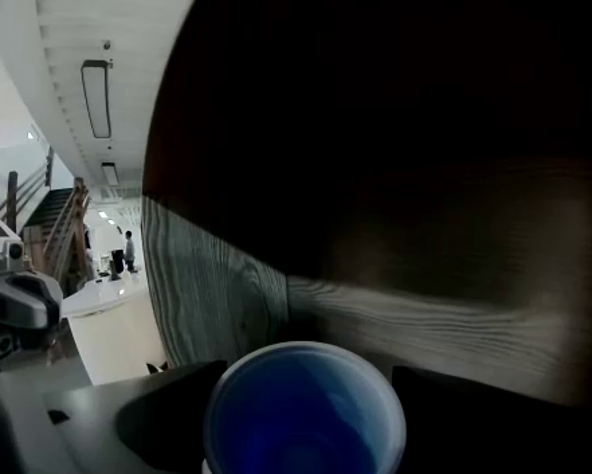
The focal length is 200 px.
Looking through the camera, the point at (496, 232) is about 8.4 cm away.
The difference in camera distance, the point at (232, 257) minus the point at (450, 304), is 8.7 cm.
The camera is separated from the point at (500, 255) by 8.1 cm.
